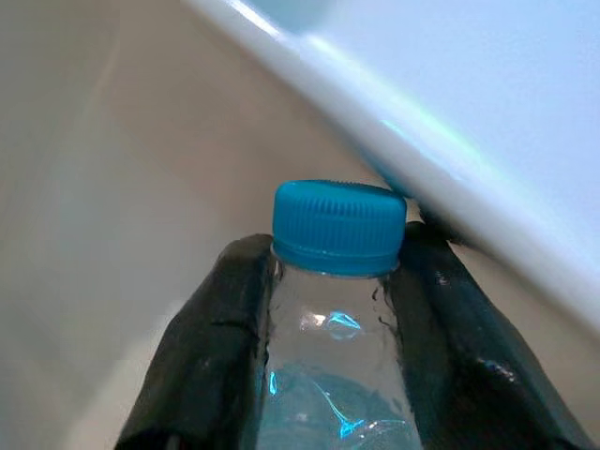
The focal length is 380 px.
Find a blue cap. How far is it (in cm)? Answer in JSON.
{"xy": [339, 225], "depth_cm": 7.2}
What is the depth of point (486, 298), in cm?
6.6
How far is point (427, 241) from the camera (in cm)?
8.0
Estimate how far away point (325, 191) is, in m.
0.07
